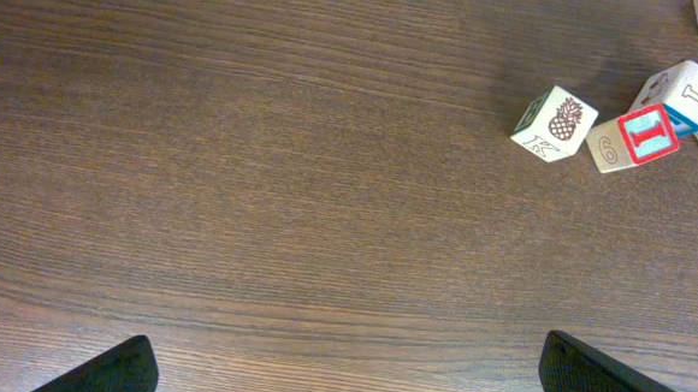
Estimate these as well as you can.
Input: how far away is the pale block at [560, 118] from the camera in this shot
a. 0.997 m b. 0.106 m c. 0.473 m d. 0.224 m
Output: d
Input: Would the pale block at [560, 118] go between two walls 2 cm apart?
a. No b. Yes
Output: a
